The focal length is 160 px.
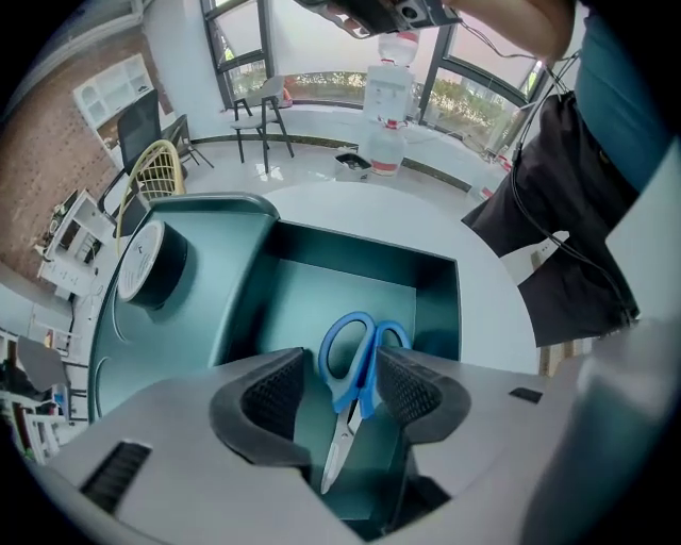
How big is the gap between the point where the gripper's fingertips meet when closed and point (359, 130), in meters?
2.009

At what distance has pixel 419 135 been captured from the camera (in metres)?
1.223

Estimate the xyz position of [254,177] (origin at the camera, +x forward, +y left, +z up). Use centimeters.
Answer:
(141.2, 90.2, 96.4)

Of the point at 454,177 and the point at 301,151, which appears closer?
the point at 454,177

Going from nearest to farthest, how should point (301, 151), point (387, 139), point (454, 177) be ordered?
1. point (387, 139)
2. point (454, 177)
3. point (301, 151)

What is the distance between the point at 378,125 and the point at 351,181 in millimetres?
485

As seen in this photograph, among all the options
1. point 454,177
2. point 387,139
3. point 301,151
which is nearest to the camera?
point 387,139

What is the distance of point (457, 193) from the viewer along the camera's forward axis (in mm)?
1405

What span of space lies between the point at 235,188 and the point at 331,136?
1.213 m

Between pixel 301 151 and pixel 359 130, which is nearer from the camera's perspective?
pixel 359 130

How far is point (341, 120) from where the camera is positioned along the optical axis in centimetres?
135.7

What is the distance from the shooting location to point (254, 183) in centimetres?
136.6

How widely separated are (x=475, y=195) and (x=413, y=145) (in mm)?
833

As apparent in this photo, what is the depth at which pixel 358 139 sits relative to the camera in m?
1.466

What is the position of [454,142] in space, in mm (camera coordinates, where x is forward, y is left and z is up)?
(1173, -1148, 1306)

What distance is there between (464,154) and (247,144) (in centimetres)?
276.5

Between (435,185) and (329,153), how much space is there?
3.995ft

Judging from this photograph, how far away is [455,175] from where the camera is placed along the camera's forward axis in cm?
135.3

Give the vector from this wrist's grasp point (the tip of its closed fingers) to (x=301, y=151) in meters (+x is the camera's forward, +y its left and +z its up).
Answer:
(1.512, 0.484, 1.457)

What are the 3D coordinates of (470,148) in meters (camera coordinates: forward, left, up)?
(1.144, -1.322, 1.251)

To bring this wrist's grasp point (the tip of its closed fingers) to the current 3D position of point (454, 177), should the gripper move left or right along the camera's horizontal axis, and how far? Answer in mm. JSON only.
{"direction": "right", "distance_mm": 1202}

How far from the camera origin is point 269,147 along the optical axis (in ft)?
5.574

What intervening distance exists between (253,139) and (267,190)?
148.2 cm

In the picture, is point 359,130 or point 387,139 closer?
point 387,139

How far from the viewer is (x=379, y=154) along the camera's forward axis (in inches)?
39.96

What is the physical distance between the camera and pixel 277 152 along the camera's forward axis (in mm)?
1624
